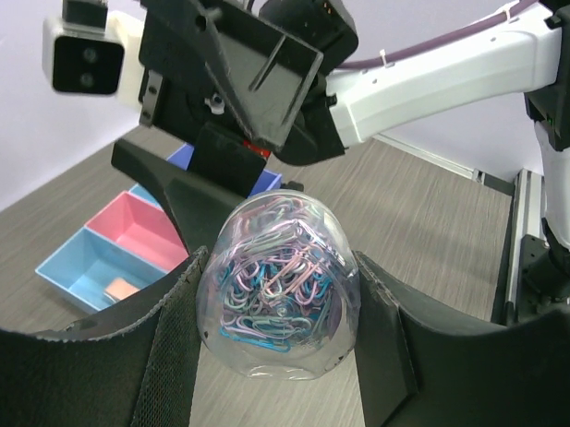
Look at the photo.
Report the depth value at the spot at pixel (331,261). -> Around 4.6in.
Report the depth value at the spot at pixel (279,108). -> Around 6.8in.
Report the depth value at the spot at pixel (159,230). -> Around 20.8in.
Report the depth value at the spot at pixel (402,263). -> Around 22.5in.
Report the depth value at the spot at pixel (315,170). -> Around 27.3in.
